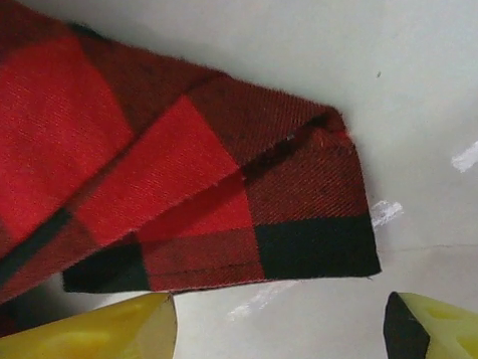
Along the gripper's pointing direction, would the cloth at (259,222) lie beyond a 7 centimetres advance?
nope

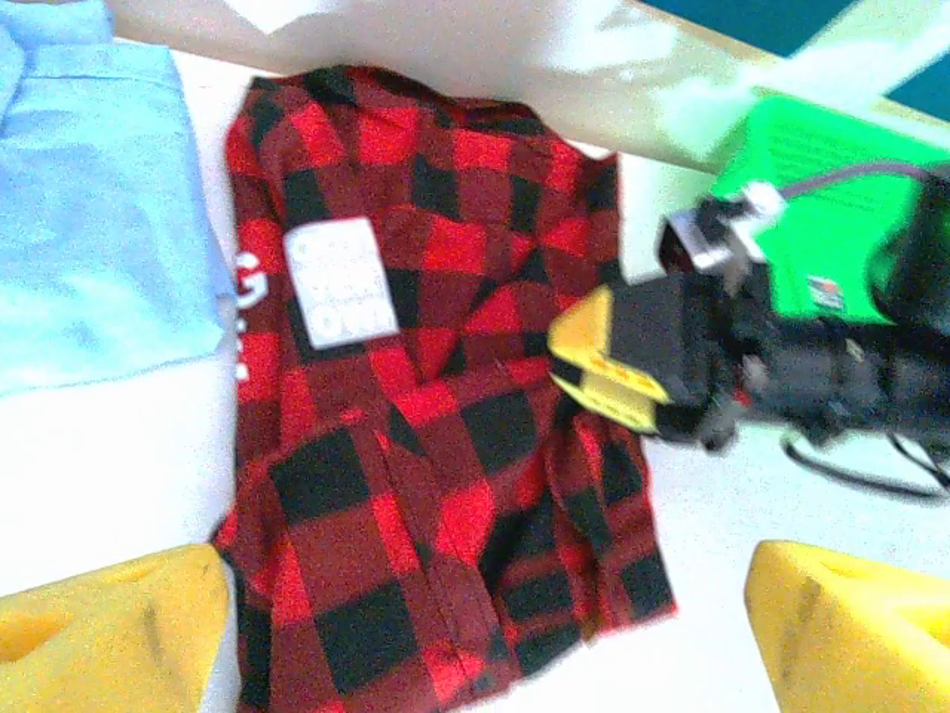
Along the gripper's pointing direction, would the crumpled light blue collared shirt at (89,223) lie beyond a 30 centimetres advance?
nope

